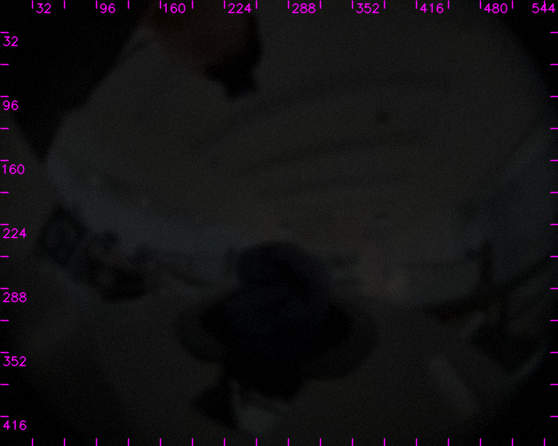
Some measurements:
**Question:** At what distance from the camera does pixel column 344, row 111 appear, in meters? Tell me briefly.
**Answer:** 1.75 m, roughly.

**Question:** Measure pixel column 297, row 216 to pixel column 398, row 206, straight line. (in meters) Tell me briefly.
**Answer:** Somewhere around 4.18 m.

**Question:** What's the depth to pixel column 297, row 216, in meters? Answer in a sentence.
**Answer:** It's 6.21 m away.

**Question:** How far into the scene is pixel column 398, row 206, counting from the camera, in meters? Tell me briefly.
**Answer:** 3.60 m or so.

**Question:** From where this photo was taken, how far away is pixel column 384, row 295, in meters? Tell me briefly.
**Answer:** 4.56 m.

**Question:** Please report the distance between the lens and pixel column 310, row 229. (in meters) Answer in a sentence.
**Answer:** It's 6.77 m away.

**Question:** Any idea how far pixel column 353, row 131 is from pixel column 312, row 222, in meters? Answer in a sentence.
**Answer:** I get 4.54 m.

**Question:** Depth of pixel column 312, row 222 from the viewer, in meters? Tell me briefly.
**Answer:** Maybe 6.21 m.

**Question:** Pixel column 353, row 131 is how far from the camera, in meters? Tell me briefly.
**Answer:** Estimated at 2.11 m.

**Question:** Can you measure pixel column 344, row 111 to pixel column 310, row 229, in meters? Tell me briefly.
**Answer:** ~5.61 m

